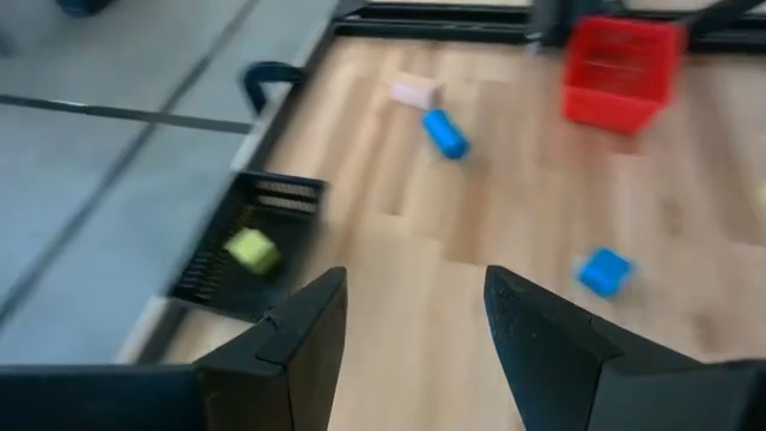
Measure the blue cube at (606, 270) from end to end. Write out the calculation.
Actual size ≈ 3.7 cm
Opposite edges: (593, 290), (617, 255)
Size in pixels = √((617 - 593)² + (290 - 255)²) = 42 px
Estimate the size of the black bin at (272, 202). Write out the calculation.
Actual size ≈ 15.8 cm
Opposite edges: (218, 312), (298, 177)
Size in pixels = √((298 - 218)² + (312 - 177)²) = 157 px
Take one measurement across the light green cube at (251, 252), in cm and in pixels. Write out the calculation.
Actual size ≈ 3.5 cm
Opposite edges: (242, 263), (267, 237)
Size in pixels = √((267 - 242)² + (263 - 237)²) = 36 px
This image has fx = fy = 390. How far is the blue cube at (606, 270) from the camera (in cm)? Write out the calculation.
Depth = focal length × actual size / size in pixels = 390 × 3.7 / 42 = 34.4 cm
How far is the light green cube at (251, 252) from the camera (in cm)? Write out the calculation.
Depth = focal length × actual size / size in pixels = 390 × 3.5 / 36 = 37.9 cm
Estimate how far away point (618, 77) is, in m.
0.513
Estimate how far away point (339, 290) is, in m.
0.090
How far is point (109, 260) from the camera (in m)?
1.546
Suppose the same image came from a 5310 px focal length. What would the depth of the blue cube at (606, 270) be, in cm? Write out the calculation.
Depth = focal length × actual size / size in pixels = 5310 × 3.7 / 42 = 467.8 cm
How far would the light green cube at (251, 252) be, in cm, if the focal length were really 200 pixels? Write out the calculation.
Depth = focal length × actual size / size in pixels = 200 × 3.5 / 36 = 19.4 cm
